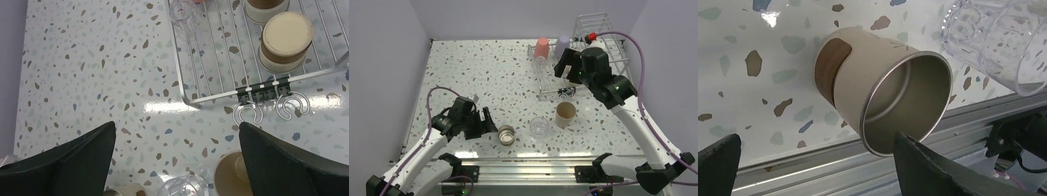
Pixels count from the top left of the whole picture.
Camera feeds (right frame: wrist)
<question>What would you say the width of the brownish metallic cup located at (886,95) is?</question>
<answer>7.0 cm</answer>
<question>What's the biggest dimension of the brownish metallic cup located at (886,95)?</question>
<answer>10.3 cm</answer>
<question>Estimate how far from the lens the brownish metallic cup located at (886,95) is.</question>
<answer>24.3 cm</answer>
